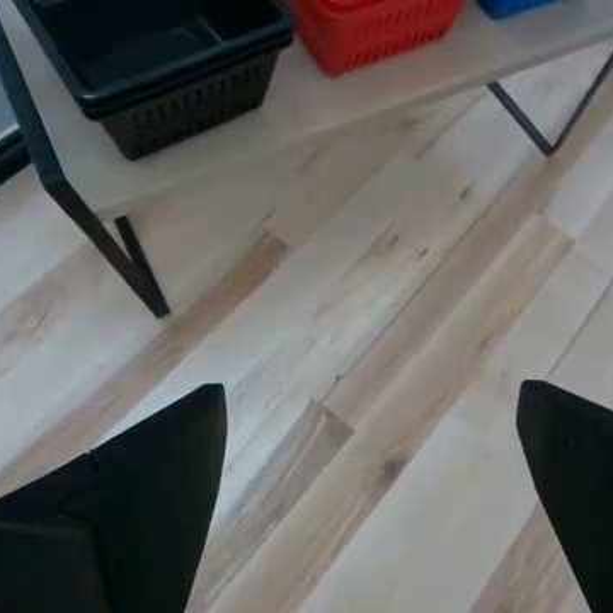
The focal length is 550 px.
(1) How far is it, along the gripper's heading, from the fingertips to the red basket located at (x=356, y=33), in m? Roughly is fine.
Solution: 0.27 m
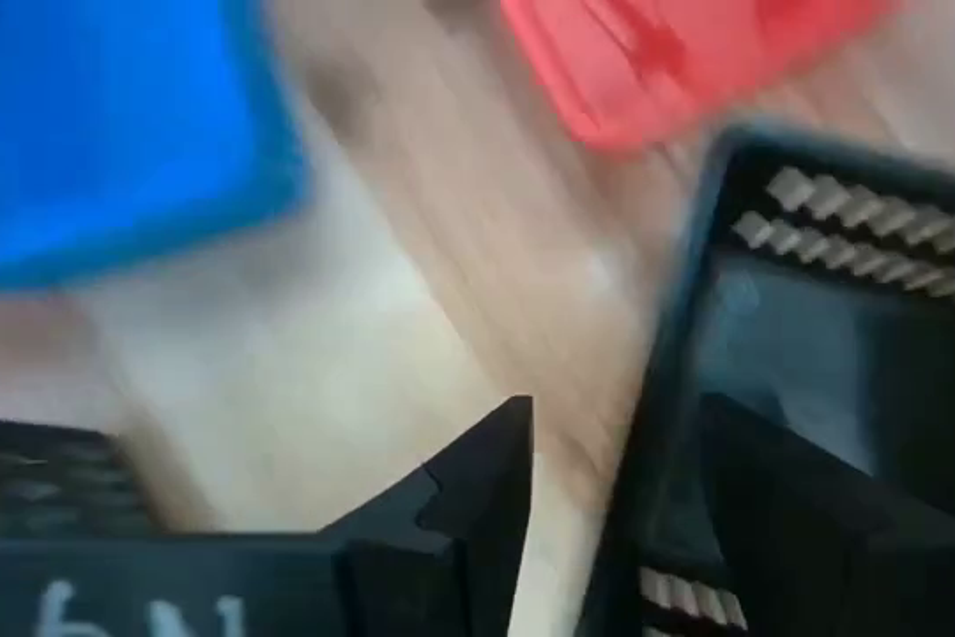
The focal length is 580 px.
(2) How far is it, along the gripper's heading, from the fingertips to the red basket located at (x=646, y=62), in m? Roughly is fine.
Solution: 0.07 m
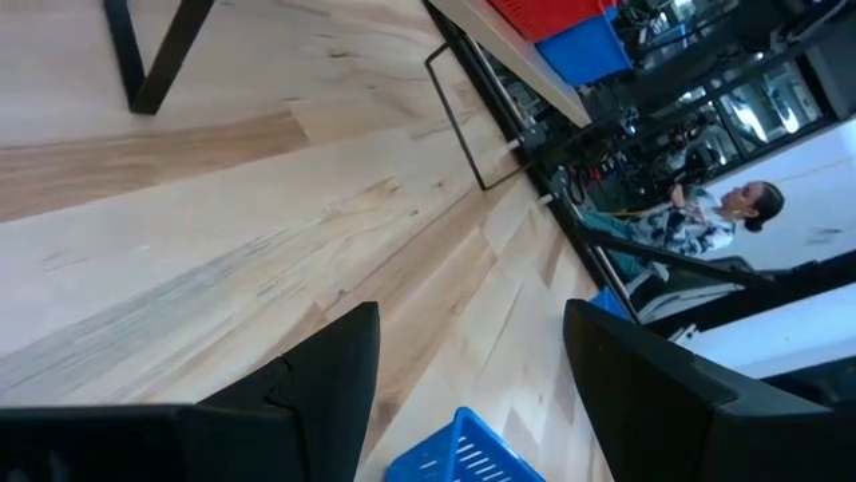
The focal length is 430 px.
(3) How far is it, along the gripper's heading, from the fingertips to the blue basket located at (x=438, y=457), in m? Roughly is fine.
Solution: 0.07 m
